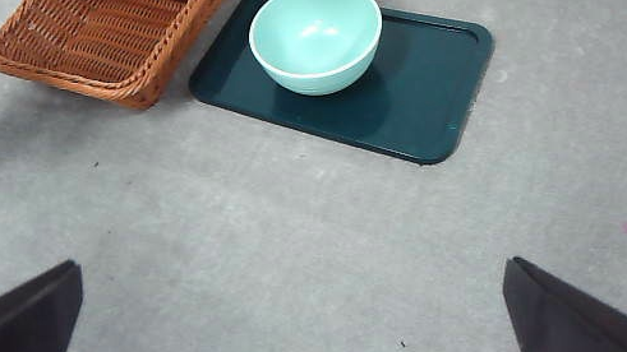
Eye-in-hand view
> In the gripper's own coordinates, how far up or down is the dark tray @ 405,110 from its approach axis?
90 mm down
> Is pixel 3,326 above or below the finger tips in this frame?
Below
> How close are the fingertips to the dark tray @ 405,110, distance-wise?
Around 409 mm
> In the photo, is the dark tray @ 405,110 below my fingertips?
No
